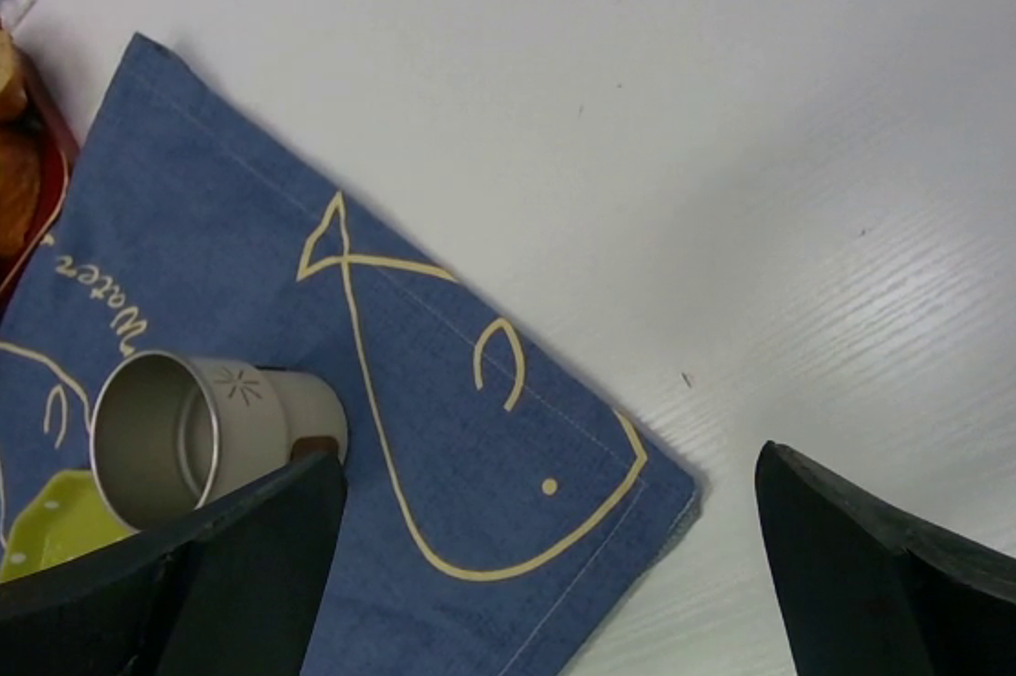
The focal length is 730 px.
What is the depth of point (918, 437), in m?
0.248
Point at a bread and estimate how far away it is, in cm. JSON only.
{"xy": [11, 154], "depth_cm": 45.5}
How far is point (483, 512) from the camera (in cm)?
31.2
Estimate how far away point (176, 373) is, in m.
0.313
